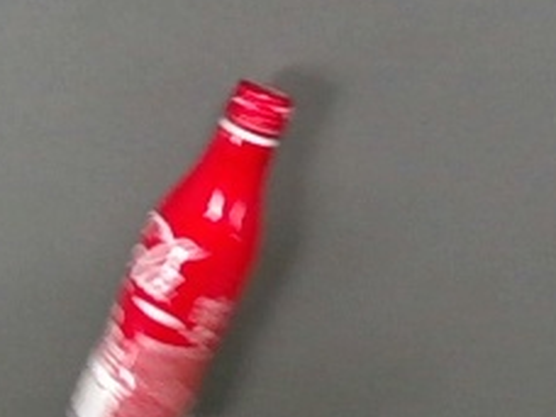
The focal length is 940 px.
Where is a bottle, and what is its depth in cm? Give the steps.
Position in the image: (191, 262)
Endpoints: (137, 249), (238, 292)
Size in the image = √((238 − 137)² + (292 − 249)²) = 110 px
Physical size ≈ 4.8 cm
Distance = focal length × physical size ÷ size in the image = 940 × 4.8 ÷ 110 = 41.0 cm
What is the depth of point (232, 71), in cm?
43.7
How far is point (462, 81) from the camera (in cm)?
43.7
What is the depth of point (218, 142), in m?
0.403
